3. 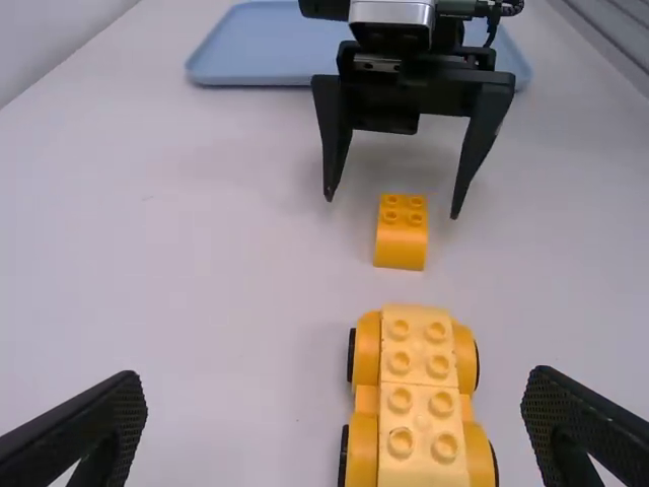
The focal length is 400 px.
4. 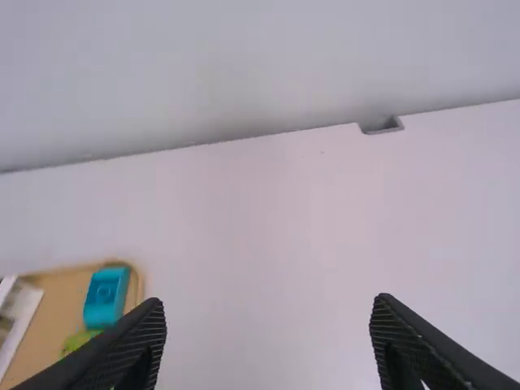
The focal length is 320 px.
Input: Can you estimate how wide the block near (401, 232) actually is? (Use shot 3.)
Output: 0.032 m
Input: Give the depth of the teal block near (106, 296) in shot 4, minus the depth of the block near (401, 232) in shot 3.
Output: 0.068 m
